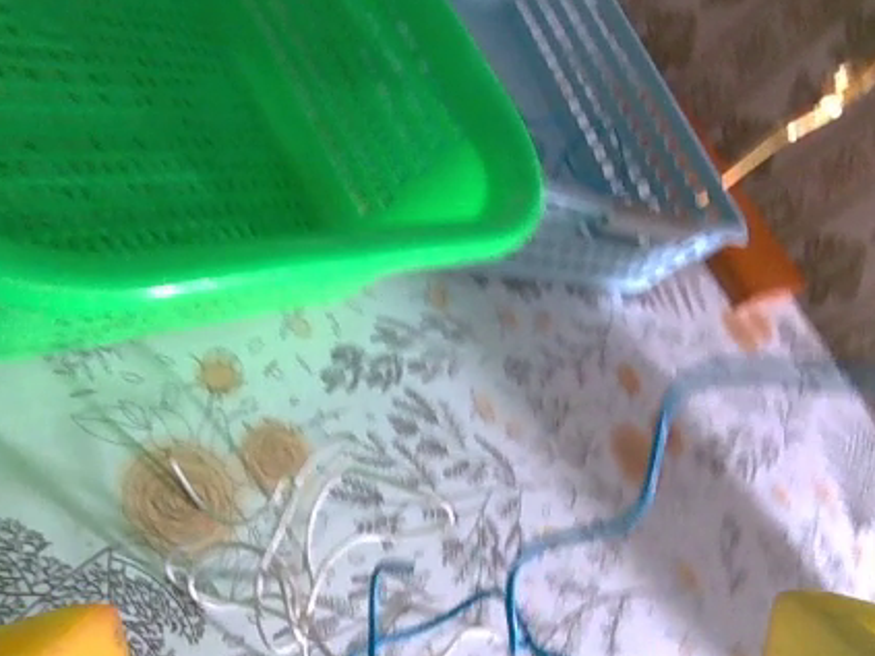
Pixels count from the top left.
Question: The blue basket at (642, 207) is the goal: which vertical direction on screen gets the green basket at (96, 94) there?
Answer: Down.

Question: Where is the blue basket at (642, 207) relative to the green basket at (96, 94) in the image, left or right?
Answer: Right.

Question: Does forward motion of 50 cm put the gripper's fingertips on the near side of the point level with the green basket at (96, 94)? Write 1 for yes and 0 for no.
Answer: 0

